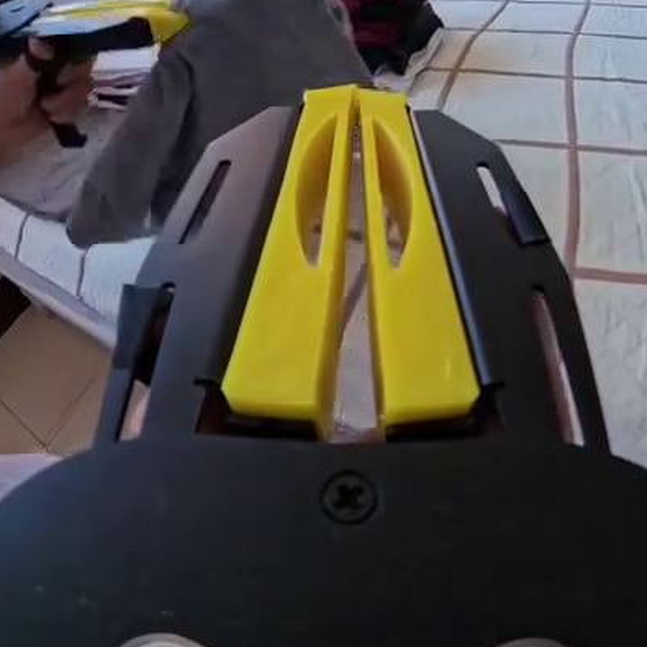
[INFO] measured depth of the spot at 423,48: 79 centimeters
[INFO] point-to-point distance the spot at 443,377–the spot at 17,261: 97 centimeters
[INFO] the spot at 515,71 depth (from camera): 73 centimeters
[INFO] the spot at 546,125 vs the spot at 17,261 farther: the spot at 17,261
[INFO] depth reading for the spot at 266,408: 7 centimeters
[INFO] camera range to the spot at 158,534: 5 centimeters
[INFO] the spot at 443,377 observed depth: 7 centimeters
